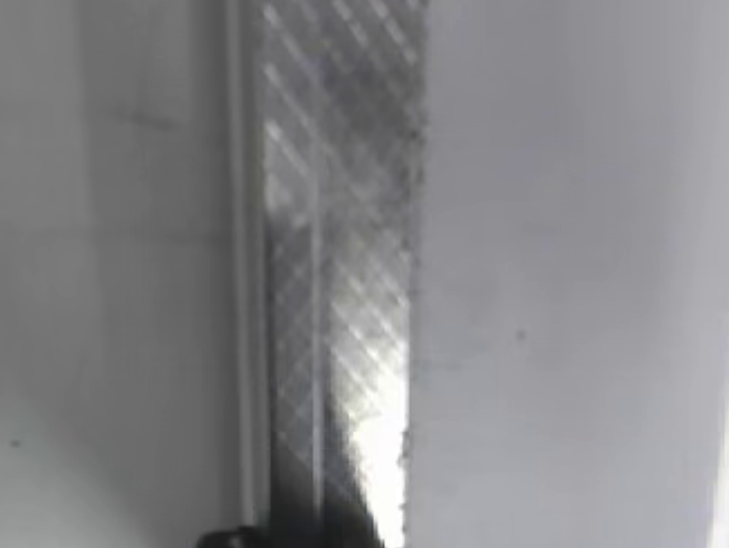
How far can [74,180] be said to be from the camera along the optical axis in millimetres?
106

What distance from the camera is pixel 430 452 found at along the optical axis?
126mm

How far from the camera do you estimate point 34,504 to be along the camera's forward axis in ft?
0.379

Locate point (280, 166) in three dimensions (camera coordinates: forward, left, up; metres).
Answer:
(0.105, 0.008, 0.010)

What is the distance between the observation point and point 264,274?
0.107 metres

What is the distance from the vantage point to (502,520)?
5.18 inches

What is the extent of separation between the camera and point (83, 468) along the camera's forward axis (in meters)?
0.116

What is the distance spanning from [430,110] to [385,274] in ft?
0.055

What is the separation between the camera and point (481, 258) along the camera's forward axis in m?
0.119

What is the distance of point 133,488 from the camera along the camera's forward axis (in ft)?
0.388

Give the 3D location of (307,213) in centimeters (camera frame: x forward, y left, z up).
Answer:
(10.7, 0.6, 0.6)

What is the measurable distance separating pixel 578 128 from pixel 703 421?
0.135ft

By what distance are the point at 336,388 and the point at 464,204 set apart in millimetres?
23

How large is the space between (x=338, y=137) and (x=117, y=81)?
0.022 m

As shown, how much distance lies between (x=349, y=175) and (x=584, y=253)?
2.9 centimetres

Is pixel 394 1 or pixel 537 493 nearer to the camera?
pixel 394 1

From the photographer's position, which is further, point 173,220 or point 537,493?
point 537,493

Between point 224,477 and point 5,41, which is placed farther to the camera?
point 224,477

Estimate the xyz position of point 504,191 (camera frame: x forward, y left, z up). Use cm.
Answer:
(11.7, -1.4, 0.9)

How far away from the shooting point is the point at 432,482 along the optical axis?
127mm
